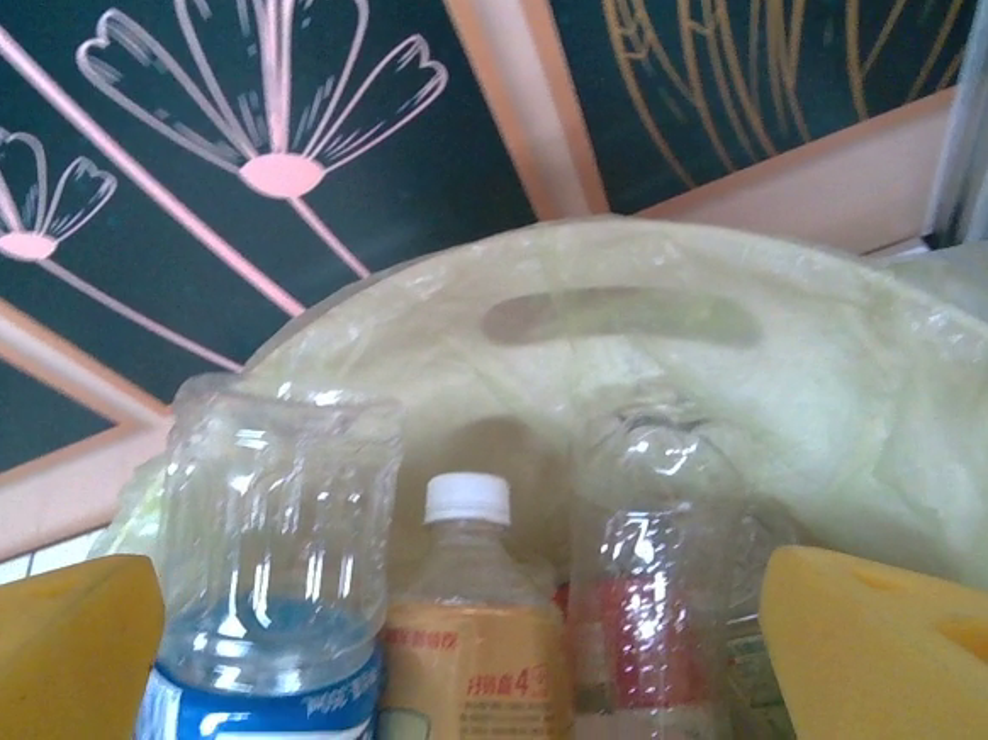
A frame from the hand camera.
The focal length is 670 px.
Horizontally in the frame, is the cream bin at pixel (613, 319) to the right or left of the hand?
right

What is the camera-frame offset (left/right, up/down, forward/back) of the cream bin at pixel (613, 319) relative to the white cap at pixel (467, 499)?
1.9 inches to the right, 2.4 inches up and 0.1 inches back

